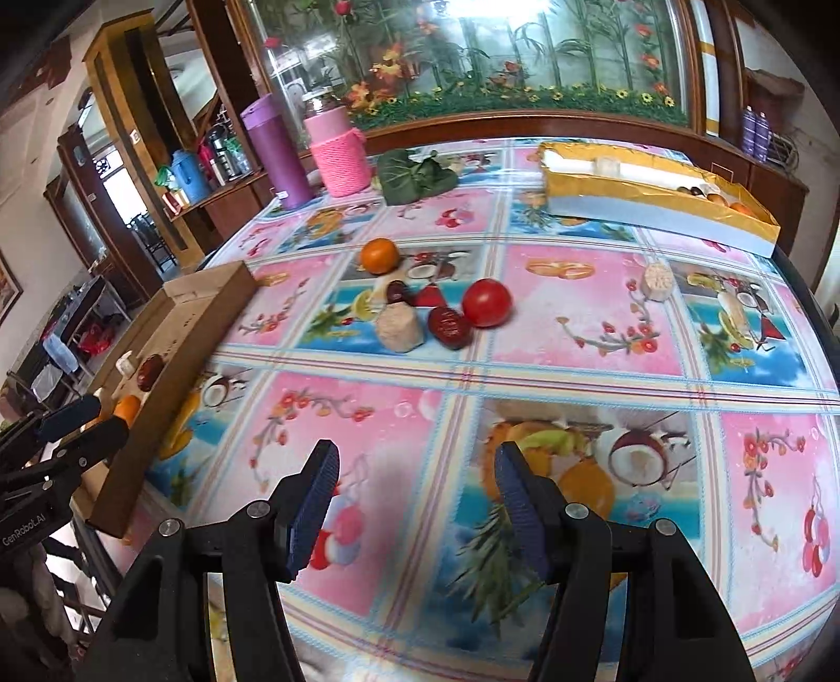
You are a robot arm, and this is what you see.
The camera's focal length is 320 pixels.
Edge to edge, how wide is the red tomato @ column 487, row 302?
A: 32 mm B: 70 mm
A: 32 mm
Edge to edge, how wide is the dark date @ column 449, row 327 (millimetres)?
21 mm.
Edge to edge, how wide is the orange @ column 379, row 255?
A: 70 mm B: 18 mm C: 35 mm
C: 35 mm
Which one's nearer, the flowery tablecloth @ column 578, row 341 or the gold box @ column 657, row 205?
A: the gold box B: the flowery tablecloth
B: the flowery tablecloth
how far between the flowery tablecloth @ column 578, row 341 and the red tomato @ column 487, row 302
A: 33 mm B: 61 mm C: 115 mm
B: 61 mm
